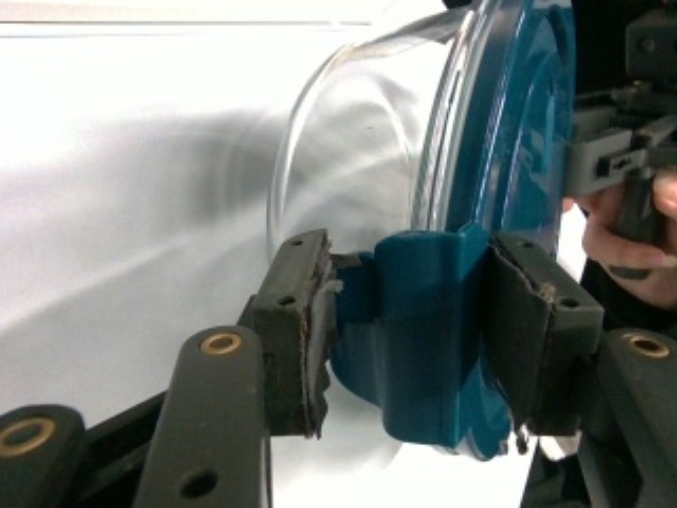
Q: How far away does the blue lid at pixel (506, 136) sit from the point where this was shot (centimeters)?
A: 11.2 centimeters
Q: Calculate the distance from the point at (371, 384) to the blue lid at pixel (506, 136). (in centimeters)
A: 7.2 centimeters
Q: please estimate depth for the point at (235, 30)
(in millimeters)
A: 233 millimeters
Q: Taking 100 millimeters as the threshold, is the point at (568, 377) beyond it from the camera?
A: nope
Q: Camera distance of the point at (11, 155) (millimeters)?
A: 139 millimeters
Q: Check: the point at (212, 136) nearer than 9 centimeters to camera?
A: nope
